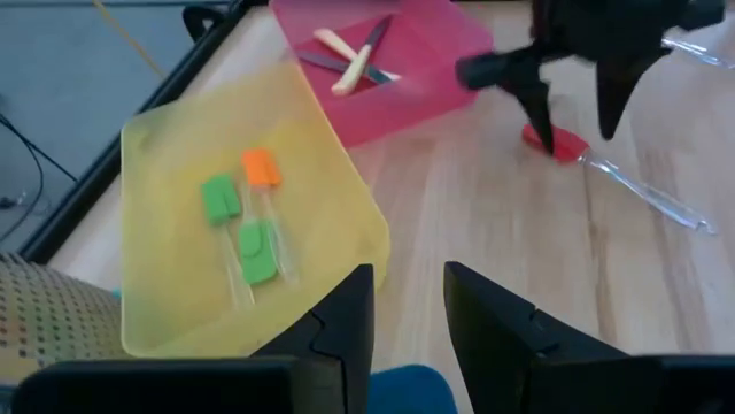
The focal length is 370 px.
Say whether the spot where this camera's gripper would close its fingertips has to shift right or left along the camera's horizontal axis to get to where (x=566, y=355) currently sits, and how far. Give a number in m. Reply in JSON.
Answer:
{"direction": "right", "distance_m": 0.020}

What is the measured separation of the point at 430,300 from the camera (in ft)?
0.948

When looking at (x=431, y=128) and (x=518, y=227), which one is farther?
(x=431, y=128)

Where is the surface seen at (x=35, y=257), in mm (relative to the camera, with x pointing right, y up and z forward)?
(-325, -45, 357)

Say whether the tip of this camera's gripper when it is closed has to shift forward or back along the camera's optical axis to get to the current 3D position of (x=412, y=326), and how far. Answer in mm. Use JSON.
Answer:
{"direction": "forward", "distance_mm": 170}

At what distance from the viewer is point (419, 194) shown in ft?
1.152

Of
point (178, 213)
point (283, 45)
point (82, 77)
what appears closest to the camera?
point (178, 213)

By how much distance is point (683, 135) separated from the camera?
351mm

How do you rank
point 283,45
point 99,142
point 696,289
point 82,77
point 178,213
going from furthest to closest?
point 82,77 > point 99,142 > point 283,45 > point 178,213 > point 696,289

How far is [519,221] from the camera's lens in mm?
319

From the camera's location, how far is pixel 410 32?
1.768ft

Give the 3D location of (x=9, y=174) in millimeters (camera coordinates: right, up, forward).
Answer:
(-1841, 186, 1879)

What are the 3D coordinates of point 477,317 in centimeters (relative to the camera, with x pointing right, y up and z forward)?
(2.3, -2.3, 7.9)

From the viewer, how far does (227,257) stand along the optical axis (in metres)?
0.339

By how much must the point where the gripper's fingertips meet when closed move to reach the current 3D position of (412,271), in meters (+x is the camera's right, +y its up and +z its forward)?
(0.025, -0.031, 0.196)

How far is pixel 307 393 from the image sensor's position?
0.129 ft

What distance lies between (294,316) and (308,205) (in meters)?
0.132

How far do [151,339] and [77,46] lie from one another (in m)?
3.349

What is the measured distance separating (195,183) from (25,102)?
280.3 centimetres

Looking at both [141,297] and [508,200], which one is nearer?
[141,297]

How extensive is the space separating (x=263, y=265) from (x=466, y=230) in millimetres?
178

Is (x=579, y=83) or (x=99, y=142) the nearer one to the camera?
(x=579, y=83)

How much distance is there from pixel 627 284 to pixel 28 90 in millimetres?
3315

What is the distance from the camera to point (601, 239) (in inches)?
11.72

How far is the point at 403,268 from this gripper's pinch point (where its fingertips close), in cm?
20.2

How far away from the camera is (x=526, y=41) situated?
0.497 meters
